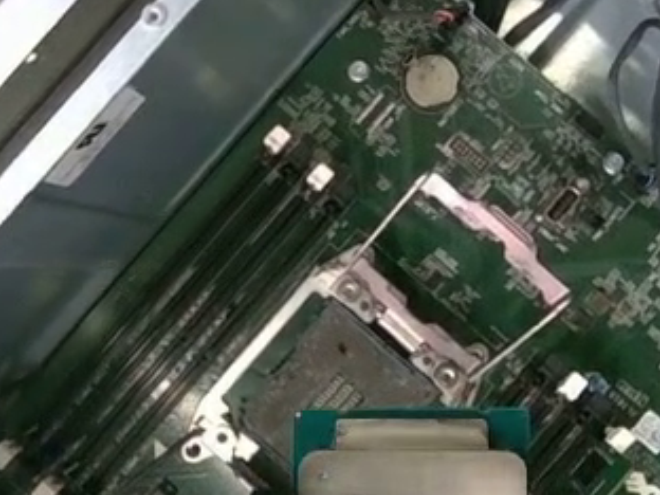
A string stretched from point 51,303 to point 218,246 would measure 0.06 m.
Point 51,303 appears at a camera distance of 0.29 m.
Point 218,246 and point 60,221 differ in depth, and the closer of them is point 60,221.
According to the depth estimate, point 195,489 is 0.31 m from the camera.
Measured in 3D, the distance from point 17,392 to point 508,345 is 0.18 m.
